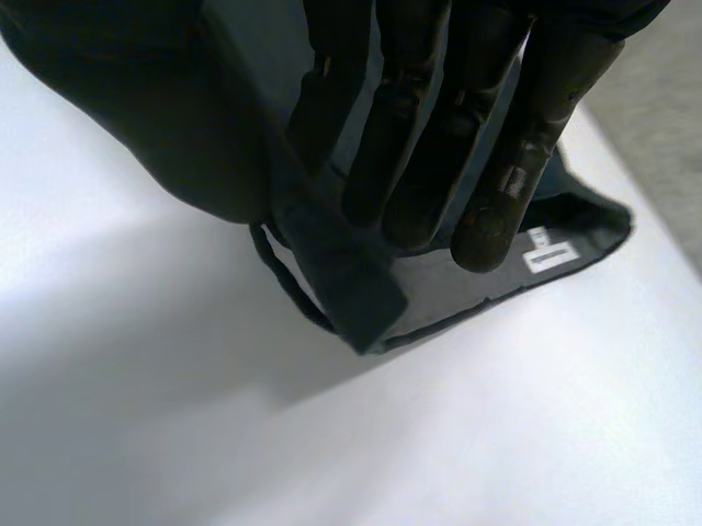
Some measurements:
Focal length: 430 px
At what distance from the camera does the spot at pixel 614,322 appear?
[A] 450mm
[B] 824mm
[A] 450mm
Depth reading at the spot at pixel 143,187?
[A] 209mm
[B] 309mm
[B] 309mm
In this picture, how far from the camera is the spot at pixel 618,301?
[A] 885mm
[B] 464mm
[B] 464mm
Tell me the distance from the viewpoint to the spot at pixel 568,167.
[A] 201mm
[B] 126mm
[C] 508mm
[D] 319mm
[C] 508mm
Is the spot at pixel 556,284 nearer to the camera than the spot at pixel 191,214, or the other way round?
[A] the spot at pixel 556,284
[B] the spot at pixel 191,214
[B] the spot at pixel 191,214
